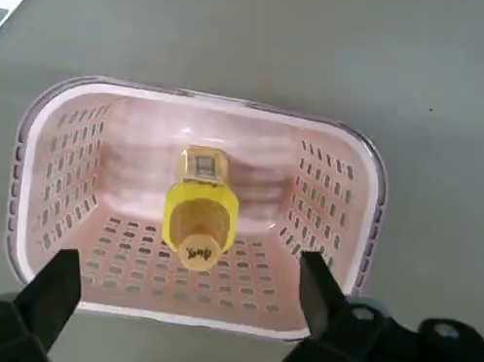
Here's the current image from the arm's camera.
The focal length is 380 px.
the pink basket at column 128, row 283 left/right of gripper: Left.
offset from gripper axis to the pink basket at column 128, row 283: Left by 0.074 meters, down by 0.115 meters.
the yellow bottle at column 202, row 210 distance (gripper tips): 0.132 meters.
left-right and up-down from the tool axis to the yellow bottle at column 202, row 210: Left by 0.002 meters, down by 0.024 meters.
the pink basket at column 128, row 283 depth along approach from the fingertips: 0.185 meters.
